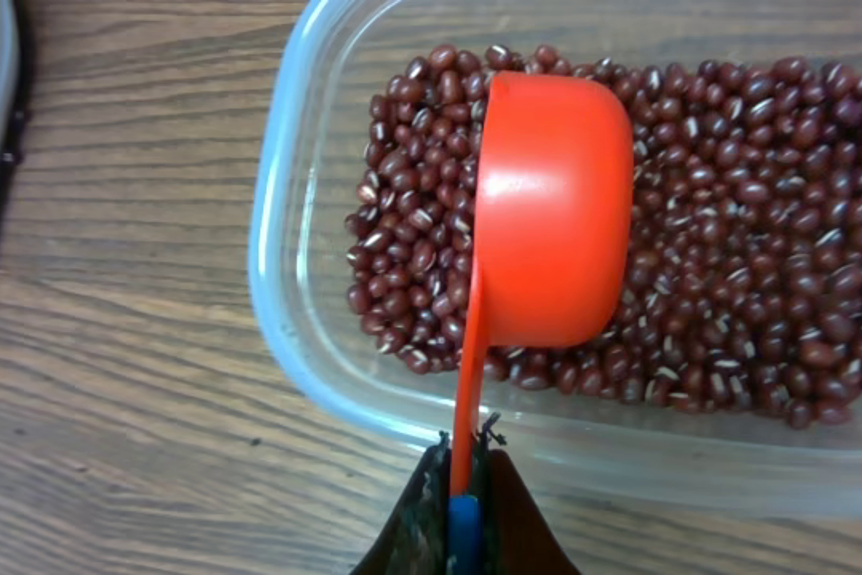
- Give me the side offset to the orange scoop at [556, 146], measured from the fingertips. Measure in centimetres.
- Right: 1.4 cm.
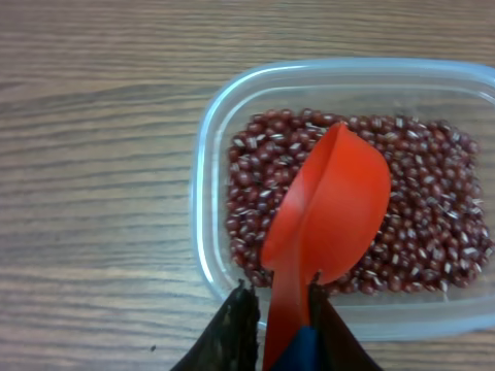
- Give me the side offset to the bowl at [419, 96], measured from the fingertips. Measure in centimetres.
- Right: 8.8 cm.
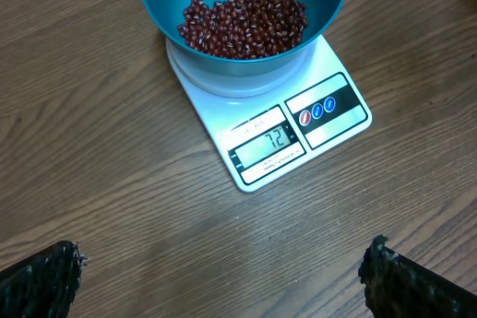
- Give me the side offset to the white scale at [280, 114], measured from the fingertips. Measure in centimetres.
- Right: 5.4 cm.
